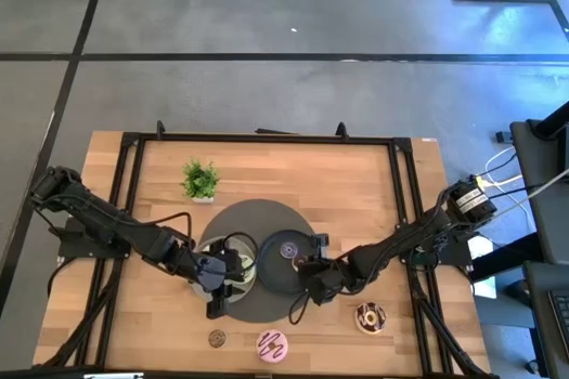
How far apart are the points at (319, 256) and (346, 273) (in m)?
0.15
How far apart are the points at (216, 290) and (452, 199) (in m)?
0.53
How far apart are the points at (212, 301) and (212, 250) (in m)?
0.13
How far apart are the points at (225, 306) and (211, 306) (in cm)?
3.2
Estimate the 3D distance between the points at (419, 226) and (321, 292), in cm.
25.4
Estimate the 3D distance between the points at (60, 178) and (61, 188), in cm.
2.2
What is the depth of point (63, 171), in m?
0.69
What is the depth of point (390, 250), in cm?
72.3
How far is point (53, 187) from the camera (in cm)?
68.3
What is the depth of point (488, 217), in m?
0.66
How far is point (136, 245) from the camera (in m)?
0.66
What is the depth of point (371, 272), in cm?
74.2
